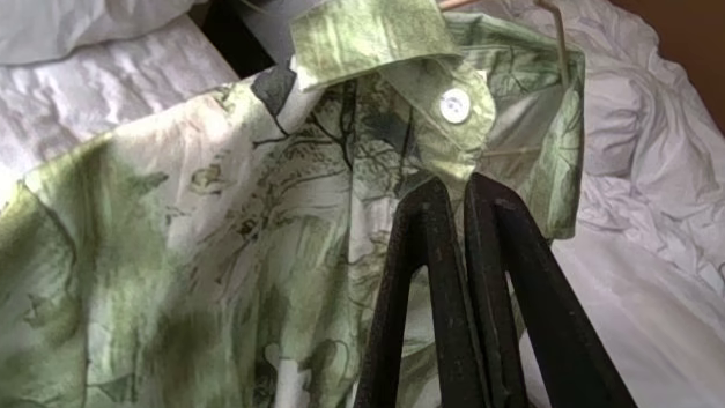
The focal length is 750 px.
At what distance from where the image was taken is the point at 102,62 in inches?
41.10

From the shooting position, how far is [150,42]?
1156 mm

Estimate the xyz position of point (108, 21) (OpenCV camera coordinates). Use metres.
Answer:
(-0.344, -0.246, 1.031)

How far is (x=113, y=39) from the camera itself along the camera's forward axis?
1091 mm

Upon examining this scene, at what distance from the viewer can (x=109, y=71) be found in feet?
3.403

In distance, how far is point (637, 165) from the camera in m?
1.499

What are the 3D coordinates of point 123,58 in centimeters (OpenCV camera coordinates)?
(-34.0, -20.6, 108.2)

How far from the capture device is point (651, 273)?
1.328m

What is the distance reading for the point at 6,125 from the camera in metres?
0.865

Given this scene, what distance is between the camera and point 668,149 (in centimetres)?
150.3

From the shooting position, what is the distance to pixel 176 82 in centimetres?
110.3
